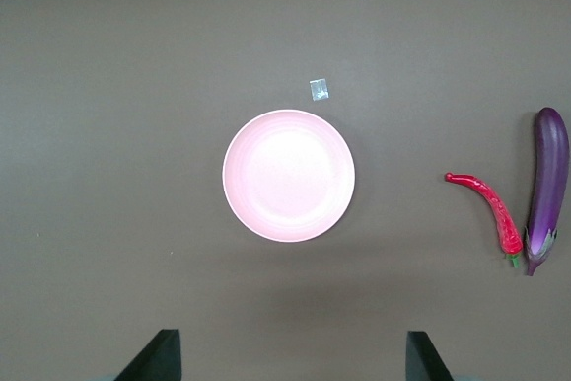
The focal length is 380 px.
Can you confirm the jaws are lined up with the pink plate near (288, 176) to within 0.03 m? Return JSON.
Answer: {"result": false}
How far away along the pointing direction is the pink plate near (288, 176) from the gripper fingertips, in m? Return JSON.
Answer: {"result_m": 0.427}
